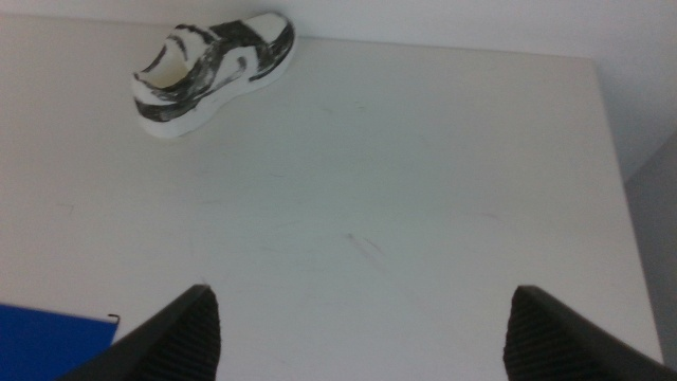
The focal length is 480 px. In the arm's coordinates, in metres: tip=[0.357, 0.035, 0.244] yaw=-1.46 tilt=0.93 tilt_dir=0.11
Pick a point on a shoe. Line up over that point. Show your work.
Shoe: at (222, 59)
Where the gripper would land: below the picture
Offset right in the picture ≈ -0.108 m
Offset up in the picture ≈ 0.276 m
Picture right, in the arm's axes = (cos(yaw), sin(yaw)) = (cos(-1.46), sin(-1.46)) = (0.111, -0.994)
Picture up, in the arm's axes = (-sin(yaw), cos(yaw)) = (0.994, 0.111)
Move = offset right × picture right + offset up × picture up = -0.108 × (0.111, -0.994) + 0.276 × (0.994, 0.111) = (0.262, 0.138) m
Target = tip + move = (0.357, 0.035) + (0.262, 0.138) = (0.619, 0.173) m
Distance to move = √(0.262² + 0.138²) = 0.296 m
Lined up before moving (within 0.02 m)? 0.296 ≥ 0.02, so no
